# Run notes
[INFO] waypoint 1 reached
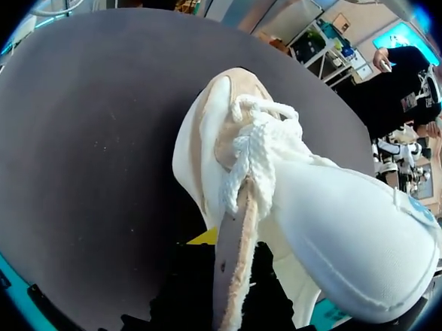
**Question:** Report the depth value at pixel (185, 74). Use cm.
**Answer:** 21.1

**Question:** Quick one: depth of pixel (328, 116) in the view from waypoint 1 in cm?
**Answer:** 34.4

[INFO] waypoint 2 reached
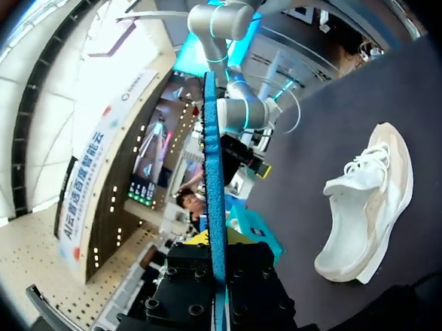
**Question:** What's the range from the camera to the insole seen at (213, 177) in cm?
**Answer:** 6.4

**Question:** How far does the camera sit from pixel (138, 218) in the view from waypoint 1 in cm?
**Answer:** 15.1

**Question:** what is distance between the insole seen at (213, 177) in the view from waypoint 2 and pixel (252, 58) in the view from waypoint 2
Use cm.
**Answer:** 405.7

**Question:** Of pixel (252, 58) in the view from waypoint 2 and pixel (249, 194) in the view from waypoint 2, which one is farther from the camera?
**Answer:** pixel (252, 58) in the view from waypoint 2

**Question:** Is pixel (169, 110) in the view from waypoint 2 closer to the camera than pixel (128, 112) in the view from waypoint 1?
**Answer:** no

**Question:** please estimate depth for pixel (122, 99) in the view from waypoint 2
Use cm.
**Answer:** 523.6

